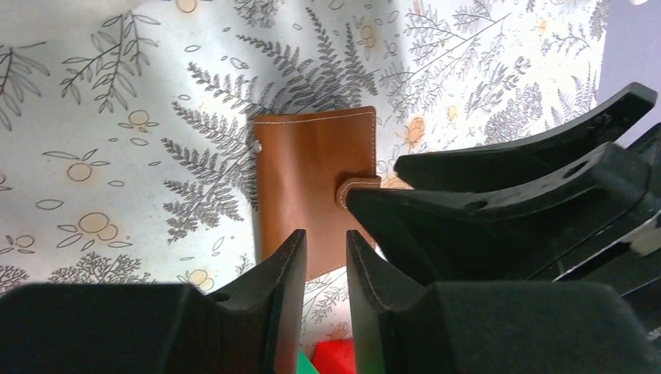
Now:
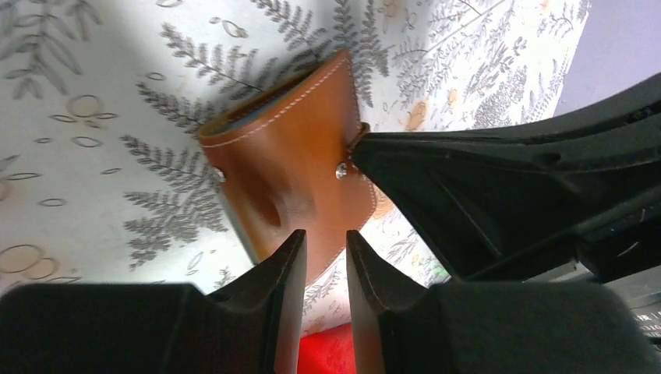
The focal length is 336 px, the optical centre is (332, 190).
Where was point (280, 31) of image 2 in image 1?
[274, 63]
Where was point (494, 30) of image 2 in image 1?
[486, 52]
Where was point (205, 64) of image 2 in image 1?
[218, 88]
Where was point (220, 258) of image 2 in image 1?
[238, 244]
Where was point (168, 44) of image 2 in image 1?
[193, 75]
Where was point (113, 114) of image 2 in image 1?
[156, 123]
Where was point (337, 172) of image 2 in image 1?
moved
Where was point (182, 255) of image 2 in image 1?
[207, 237]
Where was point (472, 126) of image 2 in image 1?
[484, 141]
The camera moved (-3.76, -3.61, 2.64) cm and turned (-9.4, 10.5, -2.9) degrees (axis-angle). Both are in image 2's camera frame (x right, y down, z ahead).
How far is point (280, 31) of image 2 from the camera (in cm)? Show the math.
Same point in image 1: (274, 63)
Lens distortion: small
With the camera's turn undone = (274, 63) rotated by (9.4, -10.5, 2.9) degrees = (209, -19)
Parallax in x = 209 - 280 = -71 px
Pixels from centre = 209 - 332 = -123 px
Depth = (focal length · move right - pixels from centre · move ahead) / parallax = (336 · (-3.76) - (-123) · 2.64) / (-71) = (-1263.36 - (-324.72)) / (-71) = -938.64 / (-71) = 13.2 cm
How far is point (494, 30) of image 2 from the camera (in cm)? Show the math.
Same point in image 1: (486, 52)
Lens distortion: small
With the camera's turn undone = (486, 52) rotated by (9.4, -10.5, 2.9) degrees = (434, 1)
Parallax in x = 434 - 494 = -60 px
Pixels from centre = 434 - 332 = 102 px
Depth = (focal length · move right - pixels from centre · move ahead) / parallax = (336 · (-3.76) - 102 · 2.64) / (-60) = (-1263.36 - 269.28) / (-60) = -1532.64 / (-60) = 25.5 cm
